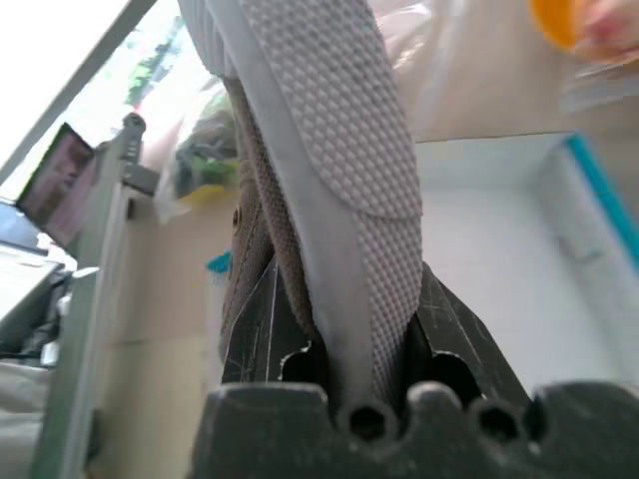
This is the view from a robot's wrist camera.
depth excess of the surface at (90, 382) over the surface at (558, 34): 210 mm
est. distance the surface at (380, 305) to the surface at (590, 407): 31 mm
estimated depth of the surface at (556, 265): 218 mm
true distance the surface at (556, 265) to the surface at (417, 344): 195 mm
the surface at (417, 344) z distance from camera: 63 mm
depth reading for the surface at (33, 196): 944 mm
the surface at (590, 407) observed depth: 53 mm
